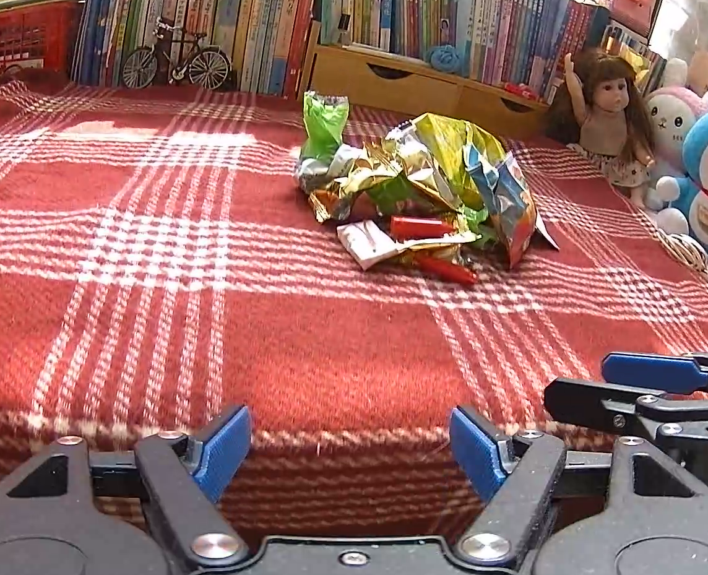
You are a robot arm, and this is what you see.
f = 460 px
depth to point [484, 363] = 9.7 in.
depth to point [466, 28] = 26.7 in.
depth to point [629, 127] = 26.2 in.
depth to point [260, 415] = 7.4 in.
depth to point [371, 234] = 12.2 in.
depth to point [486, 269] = 13.1 in.
